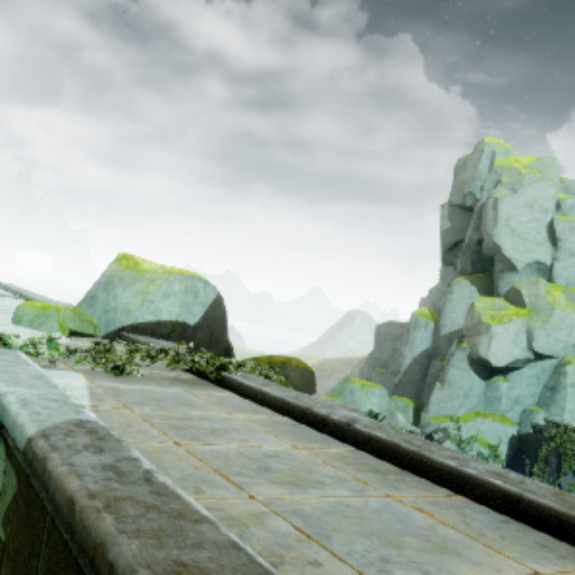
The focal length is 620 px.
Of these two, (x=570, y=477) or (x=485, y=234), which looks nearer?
(x=570, y=477)

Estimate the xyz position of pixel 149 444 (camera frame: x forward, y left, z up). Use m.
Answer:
(5.20, 1.20, -1.35)

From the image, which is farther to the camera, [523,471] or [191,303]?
[523,471]

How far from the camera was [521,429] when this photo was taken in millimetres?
36152

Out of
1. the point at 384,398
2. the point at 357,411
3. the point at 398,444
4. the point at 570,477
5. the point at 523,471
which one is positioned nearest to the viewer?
the point at 398,444

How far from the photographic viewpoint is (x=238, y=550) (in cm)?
281

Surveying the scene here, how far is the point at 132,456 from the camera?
3.95 metres

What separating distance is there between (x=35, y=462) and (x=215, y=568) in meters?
1.74

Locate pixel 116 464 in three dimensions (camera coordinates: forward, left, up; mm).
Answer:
(3721, 1066, -1093)

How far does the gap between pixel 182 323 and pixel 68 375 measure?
5474 mm

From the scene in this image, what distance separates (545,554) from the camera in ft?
14.5

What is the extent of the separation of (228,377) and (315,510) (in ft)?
15.2

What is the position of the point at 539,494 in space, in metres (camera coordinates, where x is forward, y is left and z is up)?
(5.11, -1.93, -1.63)

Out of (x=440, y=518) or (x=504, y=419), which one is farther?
(x=504, y=419)

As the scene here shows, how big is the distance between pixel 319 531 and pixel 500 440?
33.6m

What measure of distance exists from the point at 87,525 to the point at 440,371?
131 feet

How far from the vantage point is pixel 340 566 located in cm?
348

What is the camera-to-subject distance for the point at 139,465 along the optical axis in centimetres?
378

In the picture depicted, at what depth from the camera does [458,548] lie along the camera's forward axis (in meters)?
4.17

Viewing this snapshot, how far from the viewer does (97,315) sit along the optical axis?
43.3 feet

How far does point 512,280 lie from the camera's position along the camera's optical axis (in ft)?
131

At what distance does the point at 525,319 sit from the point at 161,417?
1311 inches

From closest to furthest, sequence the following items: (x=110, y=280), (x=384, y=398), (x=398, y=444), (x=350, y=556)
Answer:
(x=350, y=556) → (x=398, y=444) → (x=110, y=280) → (x=384, y=398)
